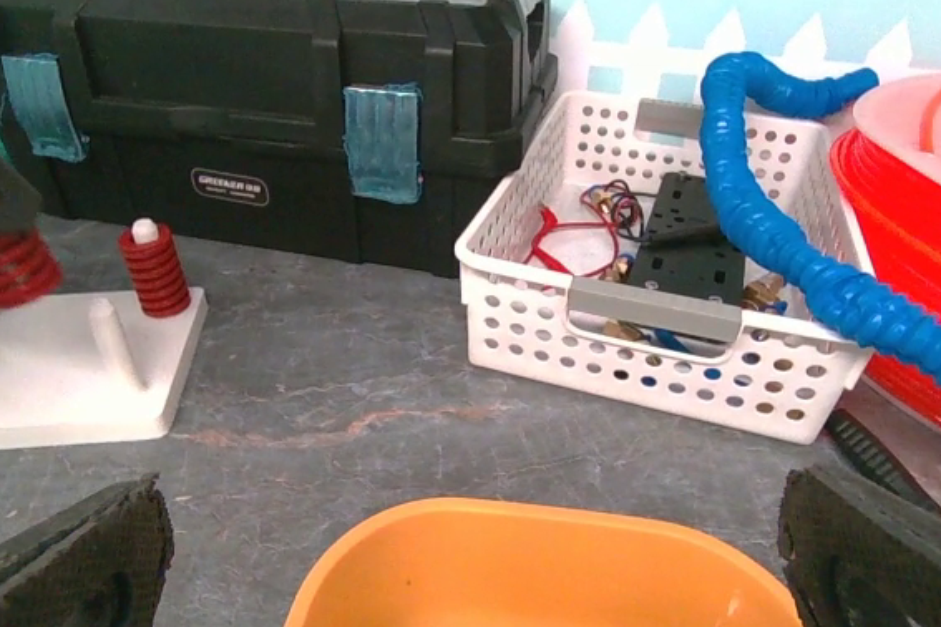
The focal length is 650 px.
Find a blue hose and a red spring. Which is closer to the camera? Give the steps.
Blue hose: pixel (847, 297), depth ~ 26.6 cm
Red spring: pixel (153, 264), depth ~ 36.6 cm
Comparison: 26.6 < 36.6
Answer: blue hose
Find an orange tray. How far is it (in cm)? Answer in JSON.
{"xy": [445, 591], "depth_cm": 24.0}
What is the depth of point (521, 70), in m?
0.40
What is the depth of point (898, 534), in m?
0.07
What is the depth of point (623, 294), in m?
0.30
